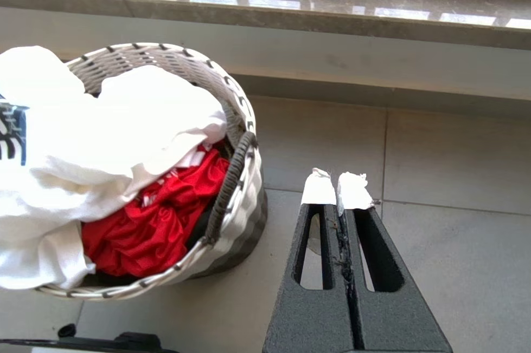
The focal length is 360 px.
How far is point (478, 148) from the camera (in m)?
0.792
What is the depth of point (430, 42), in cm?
61.9
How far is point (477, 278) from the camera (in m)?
0.713
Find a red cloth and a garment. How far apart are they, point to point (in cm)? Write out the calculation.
Red cloth: at (133, 241), depth: about 39.8 cm
Garment: at (63, 150), depth: about 35.4 cm
Gap in the image plane: about 10.8 cm
Depth gap = 39.8 - 35.4 = 4.4 cm
Distance = sqrt(gap in the image plane^2 + depth gap^2) = sqrt(10.8^2 + 4.4^2) = 11.7 cm
